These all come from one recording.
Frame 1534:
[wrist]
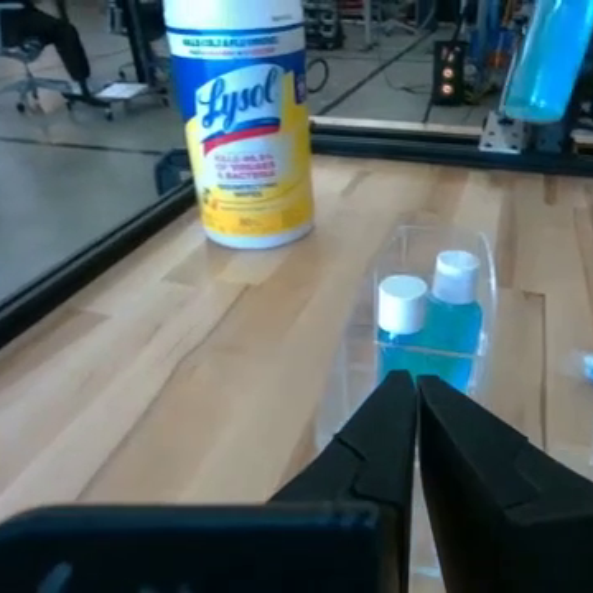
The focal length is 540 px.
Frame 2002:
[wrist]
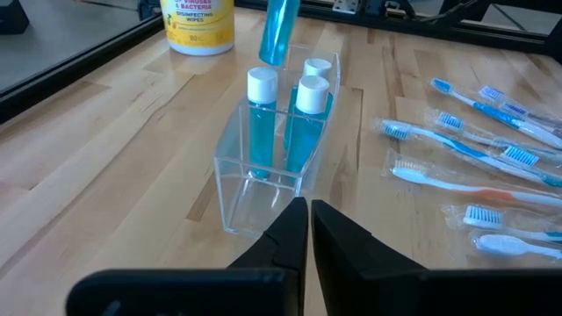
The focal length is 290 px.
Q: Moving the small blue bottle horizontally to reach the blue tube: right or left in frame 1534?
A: right
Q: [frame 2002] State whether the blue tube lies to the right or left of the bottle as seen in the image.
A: right
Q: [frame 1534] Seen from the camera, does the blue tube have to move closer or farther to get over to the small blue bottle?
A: closer
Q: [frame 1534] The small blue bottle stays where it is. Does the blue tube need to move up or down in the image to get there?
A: down
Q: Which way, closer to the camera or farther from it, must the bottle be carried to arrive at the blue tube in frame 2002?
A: closer
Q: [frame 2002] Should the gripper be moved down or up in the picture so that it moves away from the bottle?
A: down
